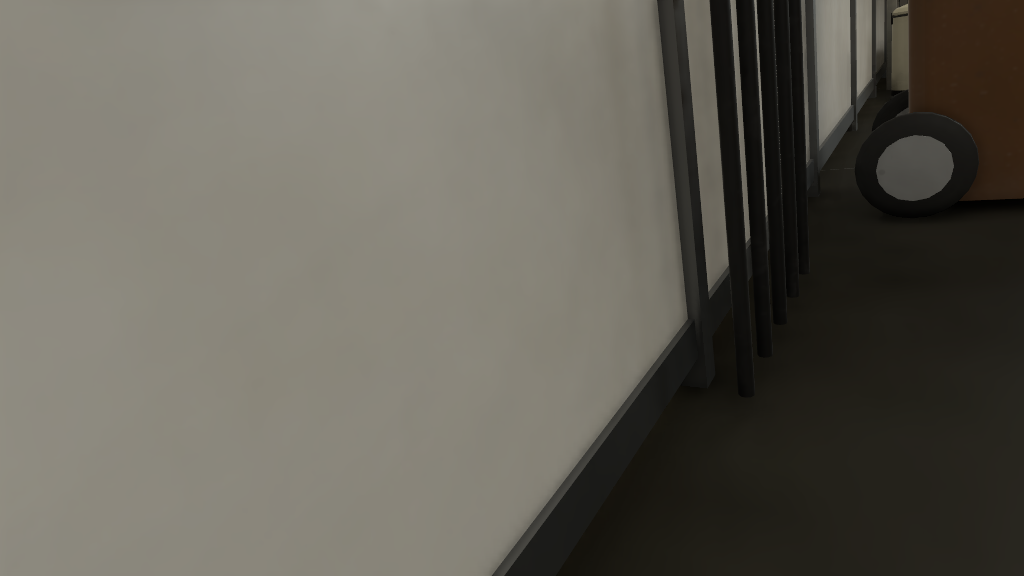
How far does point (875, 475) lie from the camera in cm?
58.5

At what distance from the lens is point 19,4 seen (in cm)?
19.8

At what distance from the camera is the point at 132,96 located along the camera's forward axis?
0.23 meters

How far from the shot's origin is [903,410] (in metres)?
0.67

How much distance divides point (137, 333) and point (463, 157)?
21.2 centimetres

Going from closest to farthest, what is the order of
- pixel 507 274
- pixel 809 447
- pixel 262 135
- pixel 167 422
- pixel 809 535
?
1. pixel 167 422
2. pixel 262 135
3. pixel 507 274
4. pixel 809 535
5. pixel 809 447

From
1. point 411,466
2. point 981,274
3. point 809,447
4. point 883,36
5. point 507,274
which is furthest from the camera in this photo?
point 883,36

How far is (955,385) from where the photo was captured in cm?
69.7

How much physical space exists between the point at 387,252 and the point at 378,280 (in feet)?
0.05

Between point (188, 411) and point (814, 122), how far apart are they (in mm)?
1537

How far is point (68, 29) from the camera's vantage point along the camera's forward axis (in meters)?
0.21

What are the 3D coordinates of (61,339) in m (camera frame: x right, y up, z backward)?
(-0.146, -0.017, -0.210)

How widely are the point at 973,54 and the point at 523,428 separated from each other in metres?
1.17

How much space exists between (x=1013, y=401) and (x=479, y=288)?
23.27 inches

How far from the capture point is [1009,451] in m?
0.58

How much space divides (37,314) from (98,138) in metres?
0.06

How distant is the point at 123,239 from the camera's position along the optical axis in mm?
226

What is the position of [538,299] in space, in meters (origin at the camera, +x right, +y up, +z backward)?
(0.019, -0.008, -0.468)

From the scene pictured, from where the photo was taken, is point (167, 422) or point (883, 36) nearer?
point (167, 422)

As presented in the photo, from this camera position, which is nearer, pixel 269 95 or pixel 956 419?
pixel 269 95

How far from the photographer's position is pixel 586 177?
0.53m

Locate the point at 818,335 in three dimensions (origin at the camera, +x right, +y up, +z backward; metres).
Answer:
(0.407, -0.063, -0.862)

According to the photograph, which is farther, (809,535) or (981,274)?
(981,274)
